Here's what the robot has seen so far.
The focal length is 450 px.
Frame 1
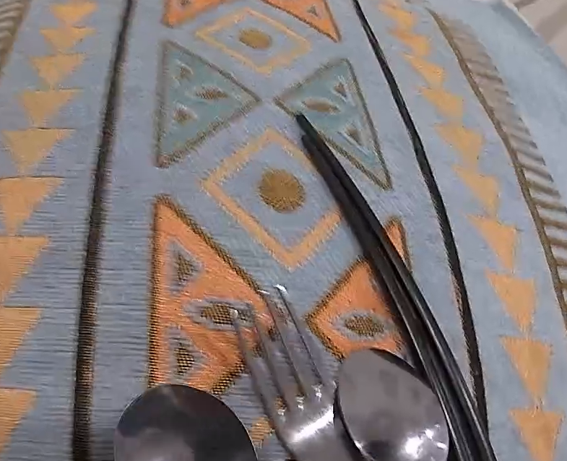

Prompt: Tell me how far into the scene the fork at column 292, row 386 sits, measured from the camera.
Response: about 12.8 cm

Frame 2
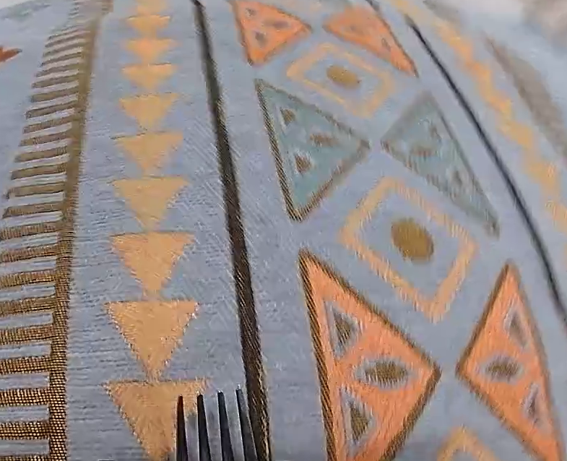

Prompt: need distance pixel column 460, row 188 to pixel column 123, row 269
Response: about 14.6 cm

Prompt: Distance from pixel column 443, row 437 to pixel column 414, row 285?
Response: about 5.4 cm

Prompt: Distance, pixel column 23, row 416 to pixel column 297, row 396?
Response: about 8.6 cm

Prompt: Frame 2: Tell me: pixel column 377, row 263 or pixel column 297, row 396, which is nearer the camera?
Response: pixel column 297, row 396

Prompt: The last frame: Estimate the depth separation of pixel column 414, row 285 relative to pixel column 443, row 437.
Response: about 3.1 cm

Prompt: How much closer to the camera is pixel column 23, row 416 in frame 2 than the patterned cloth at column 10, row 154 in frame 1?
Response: 4.4 cm

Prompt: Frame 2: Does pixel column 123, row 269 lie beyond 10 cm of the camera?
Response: yes

